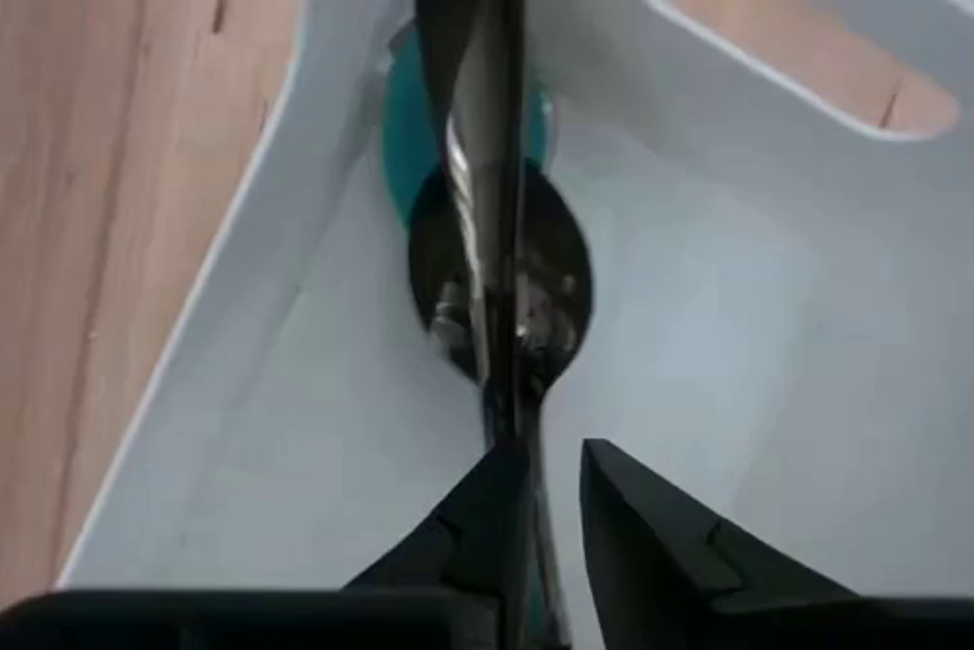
How big is the sideways gap from the hand to the white bin at (753, 353), and which way? Measure in inches.
2.2 right
The black spoon at (499, 284) - right of the hand or not? Yes or no?
no
Is the white bin at (753, 353) still farther away than 1 inch along the line the tool tip is pointing? Yes or no?
yes
